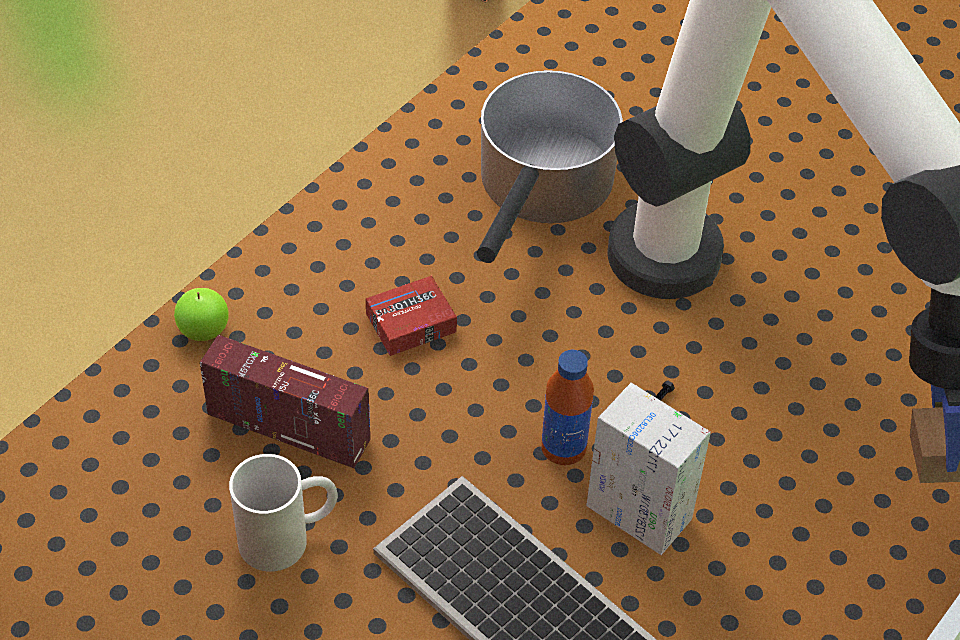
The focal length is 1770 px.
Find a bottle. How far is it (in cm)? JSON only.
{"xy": [567, 410], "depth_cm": 183.9}
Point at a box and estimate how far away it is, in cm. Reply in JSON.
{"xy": [646, 467], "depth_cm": 175.9}
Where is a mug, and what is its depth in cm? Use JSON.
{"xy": [278, 527], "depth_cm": 176.3}
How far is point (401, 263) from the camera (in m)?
2.09
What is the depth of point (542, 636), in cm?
176.4
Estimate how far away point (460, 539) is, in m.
1.83
